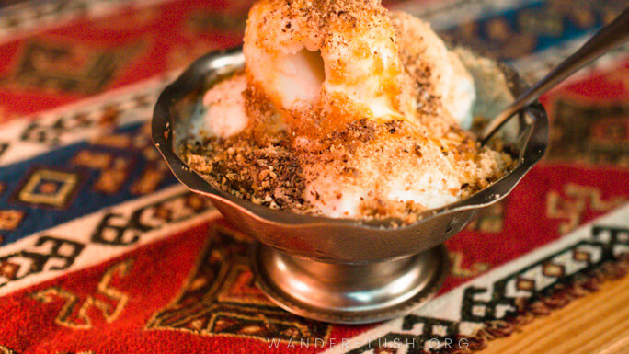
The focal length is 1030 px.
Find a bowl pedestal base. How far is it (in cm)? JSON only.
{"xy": [348, 284], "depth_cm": 28.1}
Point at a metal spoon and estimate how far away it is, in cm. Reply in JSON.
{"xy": [610, 35], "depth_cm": 28.1}
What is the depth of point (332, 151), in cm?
25.9
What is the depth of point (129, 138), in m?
0.356
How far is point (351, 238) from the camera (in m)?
0.247
